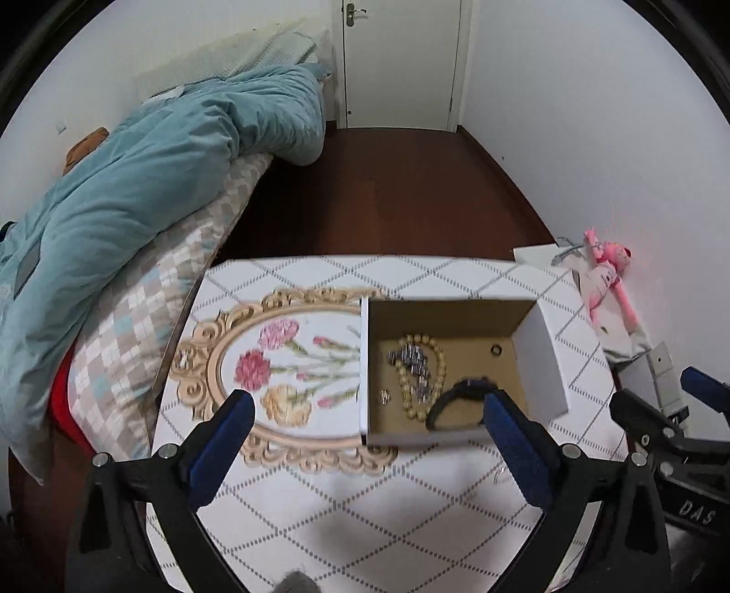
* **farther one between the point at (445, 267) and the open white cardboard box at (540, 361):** the point at (445, 267)
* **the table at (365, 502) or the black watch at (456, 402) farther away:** the black watch
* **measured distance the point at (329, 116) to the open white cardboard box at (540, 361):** 215 centimetres
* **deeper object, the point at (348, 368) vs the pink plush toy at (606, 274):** the pink plush toy at (606, 274)
